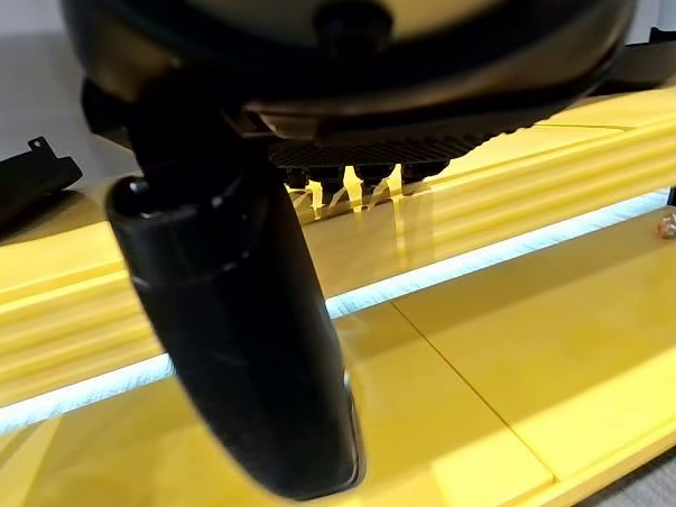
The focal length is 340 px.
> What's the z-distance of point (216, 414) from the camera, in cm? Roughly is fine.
7 cm
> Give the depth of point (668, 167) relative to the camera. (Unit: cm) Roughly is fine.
24 cm
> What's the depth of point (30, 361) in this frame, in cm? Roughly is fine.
15 cm
